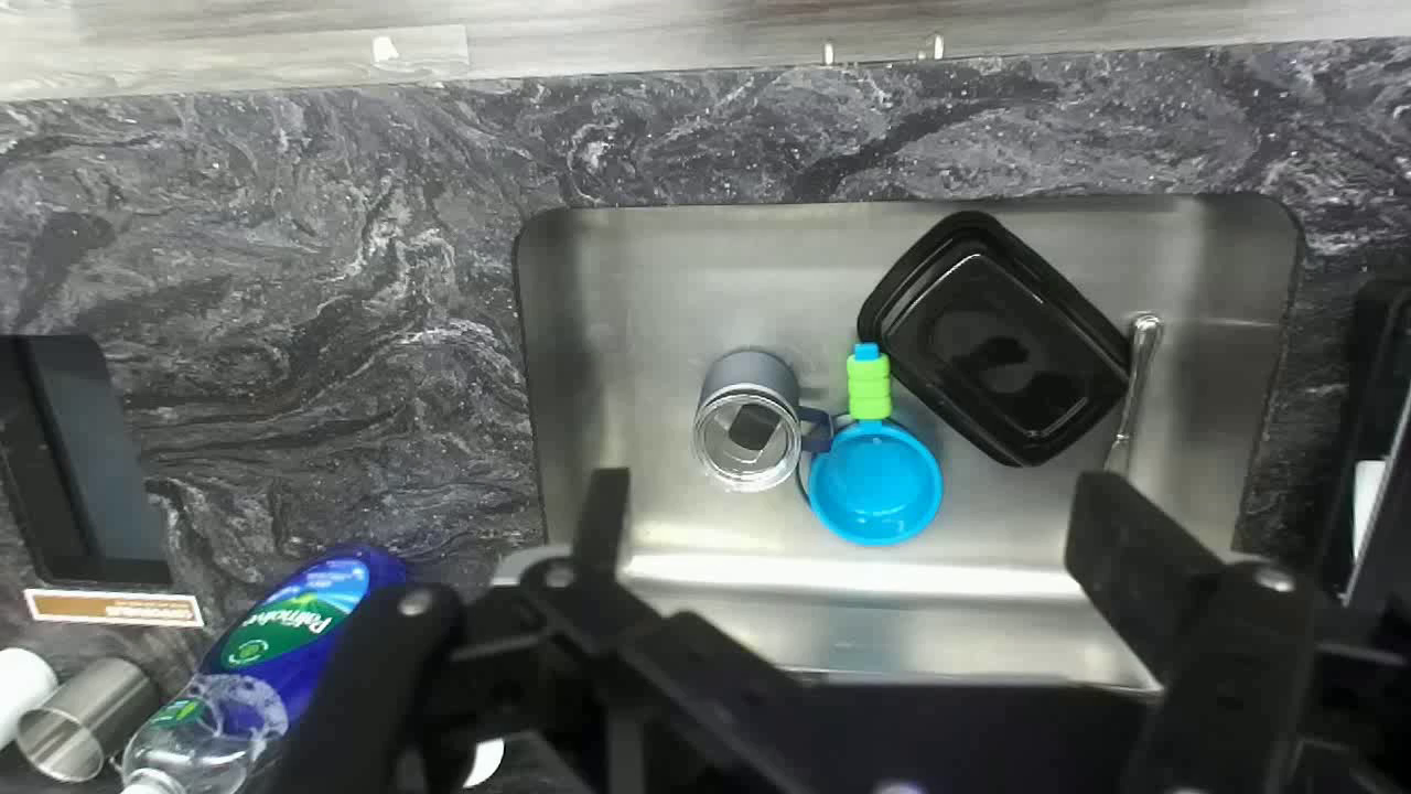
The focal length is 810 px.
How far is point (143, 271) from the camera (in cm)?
65.5
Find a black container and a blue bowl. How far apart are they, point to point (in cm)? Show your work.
Black container: pixel (1006, 351), depth: about 66.5 cm
Blue bowl: pixel (874, 478), depth: about 76.4 cm
Offset across the image: about 14.4 cm
Depth offset = 76.4 - 66.5 = 9.9 cm
Total distance = sqrt(offset across the image^2 + depth offset^2) = sqrt(14.4^2 + 9.9^2) = 17.5 cm
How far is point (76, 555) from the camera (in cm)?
78.7
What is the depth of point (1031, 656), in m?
0.740
